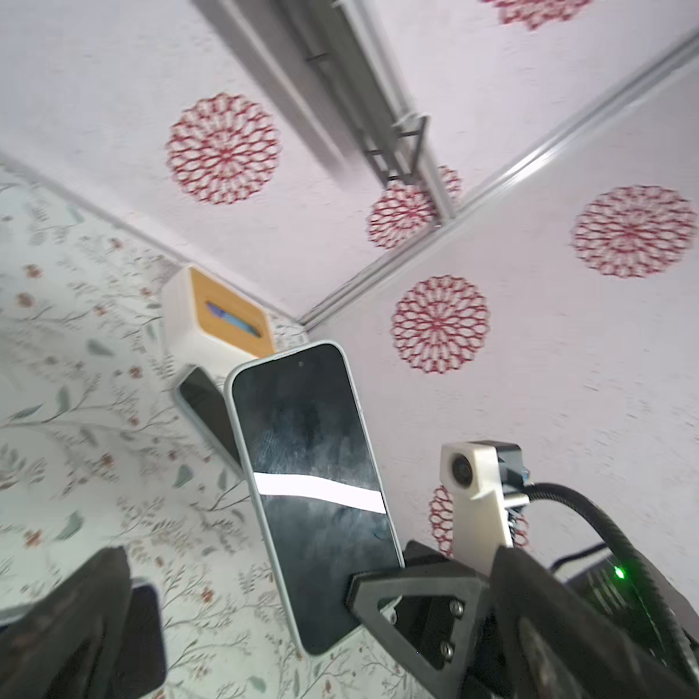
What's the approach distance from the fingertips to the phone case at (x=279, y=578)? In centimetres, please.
5.9
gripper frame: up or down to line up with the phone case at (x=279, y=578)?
down
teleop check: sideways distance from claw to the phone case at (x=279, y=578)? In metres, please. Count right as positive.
-0.018
